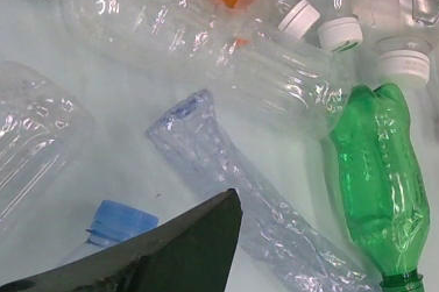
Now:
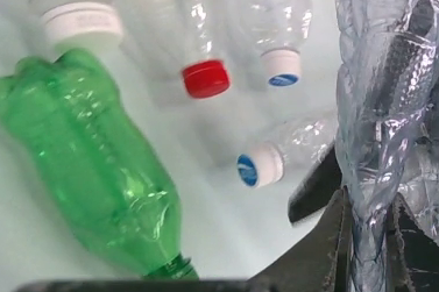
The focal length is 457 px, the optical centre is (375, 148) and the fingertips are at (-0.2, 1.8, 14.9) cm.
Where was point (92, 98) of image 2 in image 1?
[392, 125]
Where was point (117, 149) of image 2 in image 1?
[397, 170]
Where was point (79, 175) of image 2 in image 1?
[363, 179]
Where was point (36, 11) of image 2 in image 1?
[378, 50]
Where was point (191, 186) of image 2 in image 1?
[435, 215]
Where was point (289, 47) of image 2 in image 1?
out of view
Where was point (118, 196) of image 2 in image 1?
[388, 207]
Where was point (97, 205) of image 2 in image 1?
[369, 207]
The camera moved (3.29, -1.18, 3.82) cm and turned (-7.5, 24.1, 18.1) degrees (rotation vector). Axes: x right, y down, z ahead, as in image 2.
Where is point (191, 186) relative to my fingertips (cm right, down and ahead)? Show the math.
In image 1: (435, 215)
Lens distortion: small
Without the rotation = (435, 215) rotated by (7.5, -24.1, -18.1) degrees = (251, 164)
Shift in x = 251 − 191 = 60 px
Pixels from centre = 251 − 375 = -124 px
Depth = (focal length × move right − pixels from centre × move ahead) ÷ shift = (457 × 3.29 − (-124) × 3.82) ÷ 60 = (1503.53 − (-473.68)) ÷ 60 = 1977.21 ÷ 60 = 33.0 cm
Right of the camera = (x − centre x) × depth ÷ focal length = (191 − 375) × 33.0 ÷ 457 = -13.3 cm
Down from the camera = (y − centre y) × depth ÷ focal length = (186 − 148) × 33.0 ÷ 457 = 2.7 cm
From the fingertips = (right, down, depth) − fingertips = (-13.3, 2.7, 33.0) − (-0.2, 1.8, 14.9) = (-13.1, 0.9, 18.1) cm
Between the fingers? no
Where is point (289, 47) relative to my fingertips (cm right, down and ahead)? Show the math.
In image 1: out of view, so can't triangulate
Estimated depth ≈ 38.4 cm
Right of the camera = (x − centre x) × depth ÷ focal length = (289 − 375) × 38.4 ÷ 457 = -7.2 cm
Down from the camera = (y − centre y) × depth ÷ focal length = (47 − 148) × 38.4 ÷ 457 = -8.5 cm
From the fingertips = (right, down, depth) − fingertips = (-7.2, -8.5, 38.4) − (-0.2, 1.8, 14.9) = (-7.0, -10.3, 23.5) cm
Between the fingers? no
